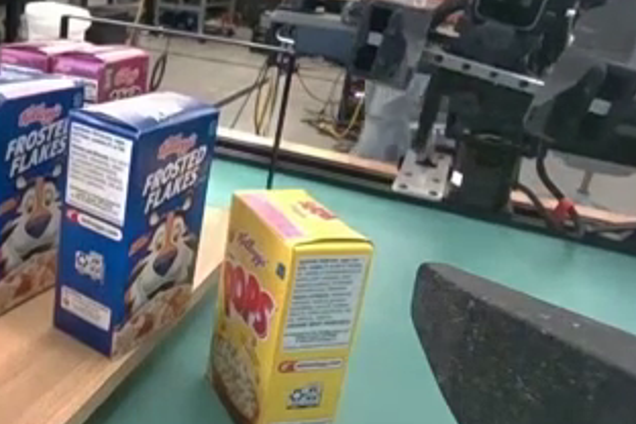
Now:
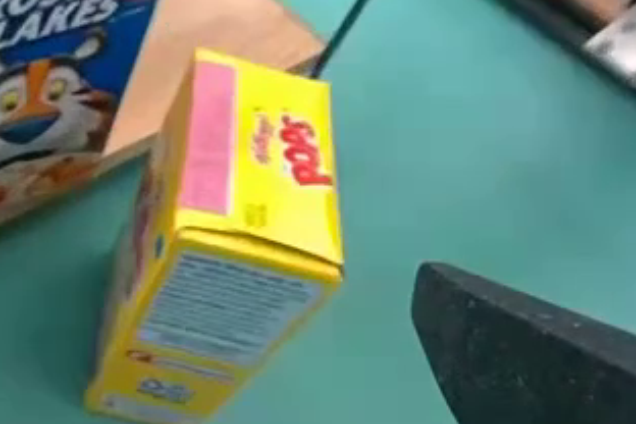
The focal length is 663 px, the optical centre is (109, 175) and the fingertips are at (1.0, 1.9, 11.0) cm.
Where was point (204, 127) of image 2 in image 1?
[268, 213]
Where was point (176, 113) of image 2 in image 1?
[241, 224]
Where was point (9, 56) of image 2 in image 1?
[160, 210]
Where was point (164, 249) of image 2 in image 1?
[286, 266]
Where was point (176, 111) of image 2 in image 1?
[237, 228]
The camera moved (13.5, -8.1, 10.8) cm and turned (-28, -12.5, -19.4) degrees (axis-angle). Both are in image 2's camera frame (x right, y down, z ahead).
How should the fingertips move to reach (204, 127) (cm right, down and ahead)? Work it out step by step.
In image 1: (268, 213)
Lens distortion: small
Without the rotation = (268, 213) rotated by (28, 12.5, 19.4) degrees = (487, -45)
Disparity in x = 487 - 204 = 283 px
Pixels from centre = 487 - 109 = 378 px
Depth = (focal length * move right - pixels from centre * move ahead) / disparity = (663 * 13.5 - 378 * 10.8) / 283 = (8950.5 - 4082.4) / 283 = 4868.1 / 283 = 17.2 cm
Right of the camera = (x - centre x) * depth / focal length = (204 - 109) * 17.2 / 663 = 2.5 cm
Down from the camera = (y - centre y) * depth / focal length = (127 - 175) * 17.2 / 663 = -1.2 cm
Offset = (right, down, depth) - fingertips = (2.5, -1.2, 17.2) - (1.0, 1.9, 11.0) = (1.5, -3.1, 6.2) cm
Is that point where the fingertips would close? no
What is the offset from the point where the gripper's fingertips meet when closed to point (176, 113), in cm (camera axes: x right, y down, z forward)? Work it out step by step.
In image 1: (241, 224)
Lens distortion: small
Without the rotation = (241, 224) rotated by (28, 12.5, 19.4) degrees = (449, -42)
Disparity in x = 449 - 176 = 273 px
Pixels from centre = 449 - 109 = 340 px
Depth = (focal length * move right - pixels from centre * move ahead) / disparity = (663 * 13.5 - 340 * 10.8) / 273 = (8950.5 - 3672) / 273 = 5278.5 / 273 = 19.3 cm
Right of the camera = (x - centre x) * depth / focal length = (176 - 109) * 19.3 / 663 = 2.0 cm
Down from the camera = (y - centre y) * depth / focal length = (113 - 175) * 19.3 / 663 = -1.8 cm
Offset = (right, down, depth) - fingertips = (2.0, -1.8, 19.3) - (1.0, 1.9, 11.0) = (1.0, -3.7, 8.3) cm
Is that point where the fingertips would close? no
